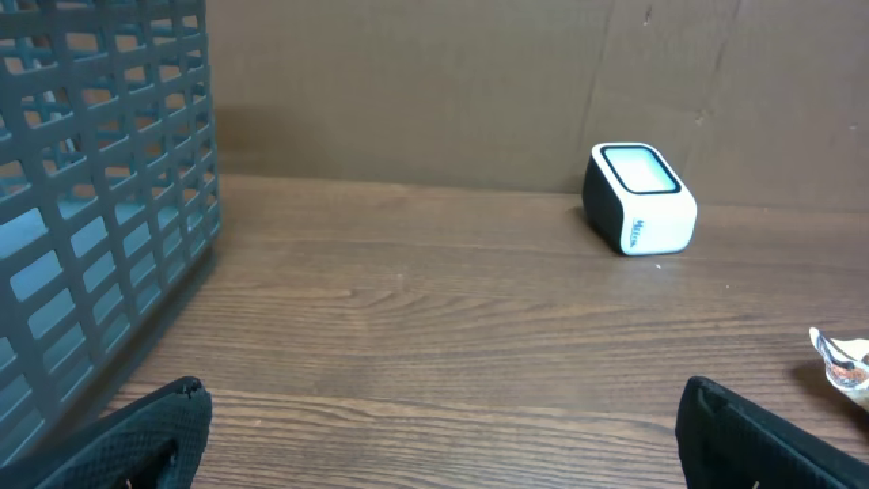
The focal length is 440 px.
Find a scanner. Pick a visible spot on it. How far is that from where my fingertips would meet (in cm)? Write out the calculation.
Where the fingertips would meet: pixel (432, 402), depth ~ 9.5 cm
Scanner: pixel (638, 198), depth ~ 46.1 cm
Ahead = object depth - fingertip depth = 46.1 - 9.5 = 36.6 cm
Right of the fingertips ~ 21.3 cm
Down from the fingertips ~ -8.3 cm
Distance = sqrt(ahead**2 + right**2 + down**2) = sqrt(36.6**2 + 21.3**2 + (-8.3)**2) = 43.2 cm
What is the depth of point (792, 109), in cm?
55.0
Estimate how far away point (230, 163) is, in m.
0.646
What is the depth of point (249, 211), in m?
0.530
